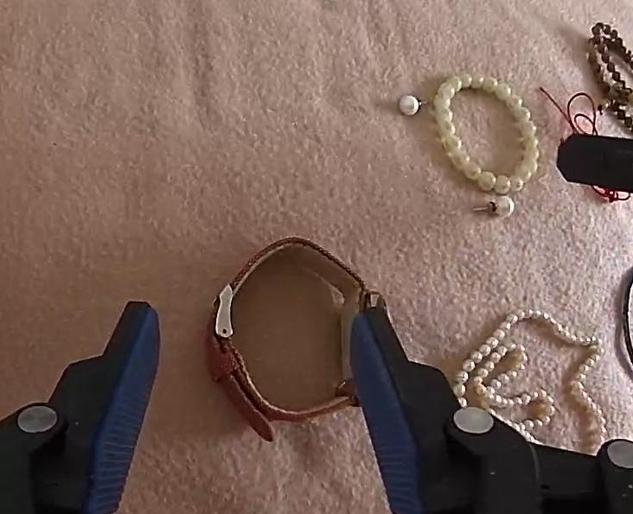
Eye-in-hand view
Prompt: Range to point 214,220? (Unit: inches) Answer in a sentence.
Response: The range from the camera to point 214,220 is 7.2 inches.

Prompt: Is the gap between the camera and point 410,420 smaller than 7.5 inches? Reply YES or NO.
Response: YES.

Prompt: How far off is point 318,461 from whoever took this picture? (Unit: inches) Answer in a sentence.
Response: The camera depth at point 318,461 is 6.7 inches.

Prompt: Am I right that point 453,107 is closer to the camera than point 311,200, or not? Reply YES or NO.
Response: NO.

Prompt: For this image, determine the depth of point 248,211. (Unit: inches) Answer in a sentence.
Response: Point 248,211 is at a depth of 7.4 inches.

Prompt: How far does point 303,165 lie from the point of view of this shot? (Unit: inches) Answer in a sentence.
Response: From where the picture was taken, point 303,165 is about 7.9 inches away.

